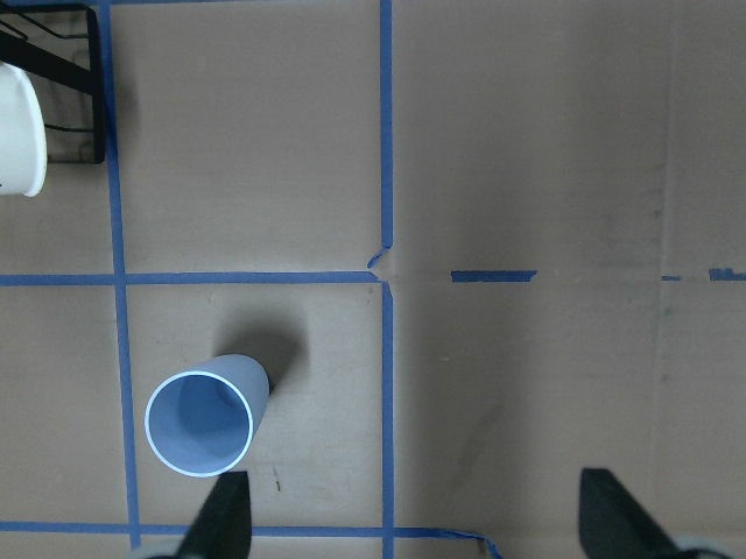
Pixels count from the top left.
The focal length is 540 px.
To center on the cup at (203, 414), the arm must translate left.
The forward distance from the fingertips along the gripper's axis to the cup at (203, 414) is 0.296 m.
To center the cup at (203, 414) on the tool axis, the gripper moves 0.161 m to the left and 0.088 m down.
